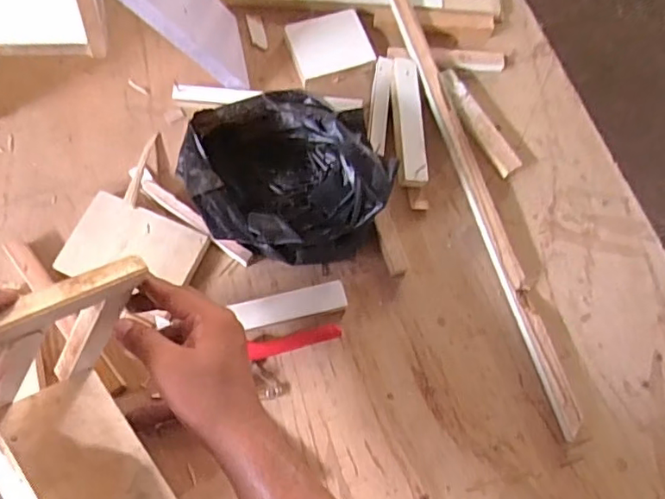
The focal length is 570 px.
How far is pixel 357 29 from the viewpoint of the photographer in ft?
2.14

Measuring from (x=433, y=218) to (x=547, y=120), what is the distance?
0.18m

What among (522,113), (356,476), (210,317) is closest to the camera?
(210,317)

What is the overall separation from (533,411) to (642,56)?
1.27 m

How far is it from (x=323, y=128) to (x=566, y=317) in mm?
311

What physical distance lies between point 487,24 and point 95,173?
0.47 metres

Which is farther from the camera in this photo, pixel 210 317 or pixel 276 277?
pixel 276 277

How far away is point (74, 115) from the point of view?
0.62m

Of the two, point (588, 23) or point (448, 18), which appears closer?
point (448, 18)

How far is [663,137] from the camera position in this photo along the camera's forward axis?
4.832ft

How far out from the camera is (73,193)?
58.8 centimetres

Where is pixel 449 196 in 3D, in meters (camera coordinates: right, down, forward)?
(0.126, -0.057, 0.616)

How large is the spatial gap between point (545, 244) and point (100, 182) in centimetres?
47.5

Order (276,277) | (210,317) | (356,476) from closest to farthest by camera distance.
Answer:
(210,317), (356,476), (276,277)

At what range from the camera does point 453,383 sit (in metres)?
0.56

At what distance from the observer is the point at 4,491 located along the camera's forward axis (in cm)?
45.9

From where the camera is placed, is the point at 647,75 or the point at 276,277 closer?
the point at 276,277

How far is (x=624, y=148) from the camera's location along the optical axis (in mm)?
1503

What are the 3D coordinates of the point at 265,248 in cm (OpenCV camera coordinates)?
(-6.8, -0.1, 57.5)

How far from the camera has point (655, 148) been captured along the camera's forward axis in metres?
1.47

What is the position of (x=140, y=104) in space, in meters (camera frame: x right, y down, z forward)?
(-0.215, -0.162, 0.628)

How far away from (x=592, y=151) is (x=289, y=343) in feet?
1.31

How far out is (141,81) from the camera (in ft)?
2.09
